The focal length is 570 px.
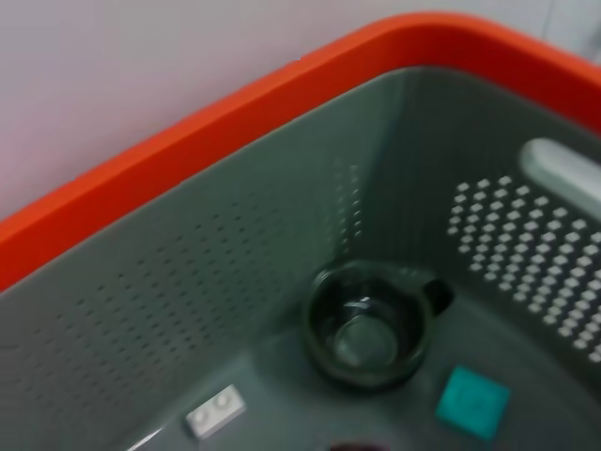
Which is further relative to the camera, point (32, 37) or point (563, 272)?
point (563, 272)

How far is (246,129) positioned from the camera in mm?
244

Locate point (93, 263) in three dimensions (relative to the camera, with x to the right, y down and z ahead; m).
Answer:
(-0.083, 0.014, 0.238)

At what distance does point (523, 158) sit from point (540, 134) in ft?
0.069

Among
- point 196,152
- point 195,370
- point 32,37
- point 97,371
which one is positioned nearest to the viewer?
point 32,37

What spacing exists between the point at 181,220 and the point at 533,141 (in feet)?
0.532

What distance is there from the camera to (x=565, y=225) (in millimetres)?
276

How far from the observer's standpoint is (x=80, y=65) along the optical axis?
0.698 feet

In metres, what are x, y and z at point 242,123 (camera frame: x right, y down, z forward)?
(-0.021, -0.045, 0.240)

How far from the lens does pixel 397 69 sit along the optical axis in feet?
0.880

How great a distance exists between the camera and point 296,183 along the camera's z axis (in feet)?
0.944

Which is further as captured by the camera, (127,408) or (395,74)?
(127,408)

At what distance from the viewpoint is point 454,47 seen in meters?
0.254

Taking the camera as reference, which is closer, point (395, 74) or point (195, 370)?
point (395, 74)

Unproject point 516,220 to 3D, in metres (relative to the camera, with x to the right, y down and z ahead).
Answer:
(0.115, -0.005, 0.299)

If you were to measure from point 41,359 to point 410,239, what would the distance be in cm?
22.2

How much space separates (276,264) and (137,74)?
0.137 metres

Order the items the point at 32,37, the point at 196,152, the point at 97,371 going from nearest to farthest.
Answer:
the point at 32,37
the point at 196,152
the point at 97,371

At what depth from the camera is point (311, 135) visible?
0.270 m

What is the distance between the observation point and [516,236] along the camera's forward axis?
12.05 inches

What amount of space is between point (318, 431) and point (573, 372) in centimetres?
15.2

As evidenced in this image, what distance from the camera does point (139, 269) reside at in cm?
25.8

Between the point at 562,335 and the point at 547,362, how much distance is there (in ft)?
0.088
